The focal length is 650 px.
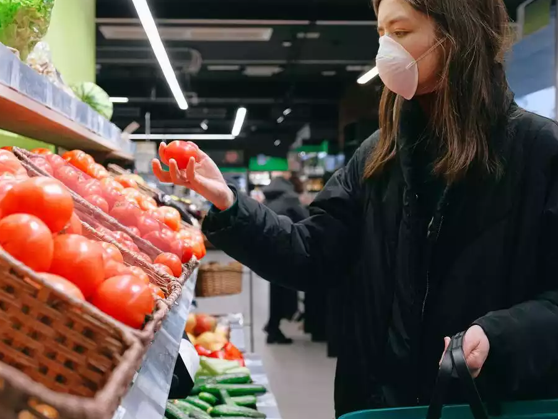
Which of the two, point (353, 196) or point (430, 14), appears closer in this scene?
point (430, 14)

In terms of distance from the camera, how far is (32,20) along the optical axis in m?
2.09

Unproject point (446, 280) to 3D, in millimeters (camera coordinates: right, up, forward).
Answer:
(387, -165, 1529)

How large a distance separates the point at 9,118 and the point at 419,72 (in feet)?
4.58

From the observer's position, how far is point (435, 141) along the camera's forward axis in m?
1.61

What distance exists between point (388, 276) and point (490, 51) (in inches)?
23.1

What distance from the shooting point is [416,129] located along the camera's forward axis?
5.44ft

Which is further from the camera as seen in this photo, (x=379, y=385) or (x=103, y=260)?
(x=379, y=385)

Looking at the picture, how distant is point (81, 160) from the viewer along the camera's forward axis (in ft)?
7.43

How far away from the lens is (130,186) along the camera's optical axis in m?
2.58

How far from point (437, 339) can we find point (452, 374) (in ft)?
0.89

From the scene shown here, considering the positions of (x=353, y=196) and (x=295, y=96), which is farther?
(x=295, y=96)

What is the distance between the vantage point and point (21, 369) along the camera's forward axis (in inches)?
28.7

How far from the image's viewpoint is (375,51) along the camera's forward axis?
12.5 metres

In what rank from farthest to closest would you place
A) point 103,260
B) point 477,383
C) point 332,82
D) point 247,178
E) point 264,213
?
point 247,178, point 332,82, point 264,213, point 477,383, point 103,260

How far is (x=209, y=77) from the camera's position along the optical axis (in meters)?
16.7

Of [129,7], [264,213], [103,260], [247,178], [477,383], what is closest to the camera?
[103,260]

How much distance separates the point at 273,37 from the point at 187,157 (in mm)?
11369

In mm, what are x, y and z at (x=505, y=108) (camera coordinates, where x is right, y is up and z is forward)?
(532, 238, 1560)

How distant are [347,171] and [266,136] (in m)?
27.7

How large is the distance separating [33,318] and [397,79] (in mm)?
1111

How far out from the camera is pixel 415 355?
153 cm

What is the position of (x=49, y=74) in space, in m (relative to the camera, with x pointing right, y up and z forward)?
(-0.91, 0.54, 2.57)
